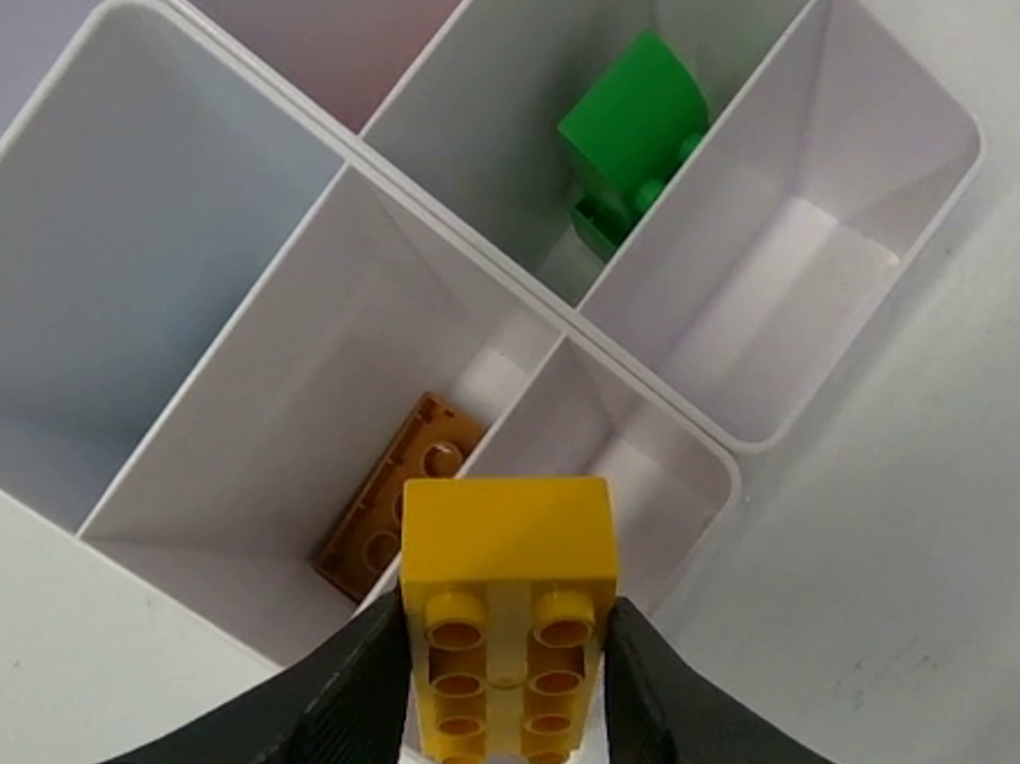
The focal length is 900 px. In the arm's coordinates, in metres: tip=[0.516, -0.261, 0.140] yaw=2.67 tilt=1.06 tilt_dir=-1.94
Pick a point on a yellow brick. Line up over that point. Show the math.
Yellow brick: at (510, 559)
Going straight down, the gripper lands at: (504, 613)
Offset right in the picture ≈ 0.005 m
Offset up in the picture ≈ 0.007 m
Picture right, in the arm's axes = (cos(yaw), sin(yaw)) = (cos(2.67), sin(2.67)) = (-0.891, 0.454)
Picture up, in the arm's axes = (-sin(yaw), cos(yaw)) = (-0.454, -0.891)
Move = offset right × picture right + offset up × picture up = 0.005 × (-0.891, 0.454) + 0.007 × (-0.454, -0.891) = (-0.008, -0.004) m
Target = tip + move = (0.516, -0.261) + (-0.008, -0.004) = (0.508, -0.265) m
Length of the move = √((-0.008)² + (-0.004)²) = 0.009 m
Lined up already (within 0.02 m)? 0.009 < 0.02, so yes
